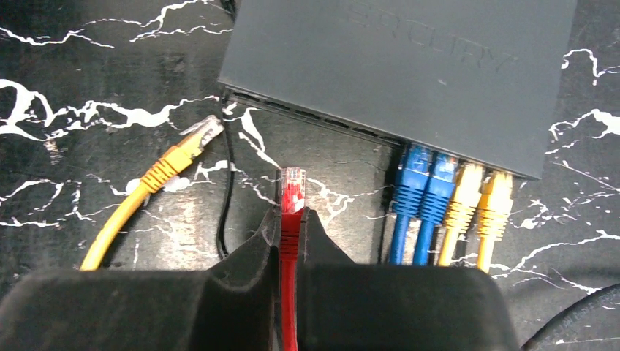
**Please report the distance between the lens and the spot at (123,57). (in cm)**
Close to 15.3 cm.

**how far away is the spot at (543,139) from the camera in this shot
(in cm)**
It's 15.3 cm away.

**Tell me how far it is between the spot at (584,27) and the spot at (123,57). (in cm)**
About 26.0 cm apart.

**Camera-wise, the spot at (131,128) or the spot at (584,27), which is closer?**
The spot at (131,128), I think.

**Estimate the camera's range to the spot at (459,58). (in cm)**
Around 15.0 cm.

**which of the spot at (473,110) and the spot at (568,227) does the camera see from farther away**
The spot at (568,227) is further away.

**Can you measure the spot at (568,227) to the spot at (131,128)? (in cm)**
About 24.3 cm, straight-line.

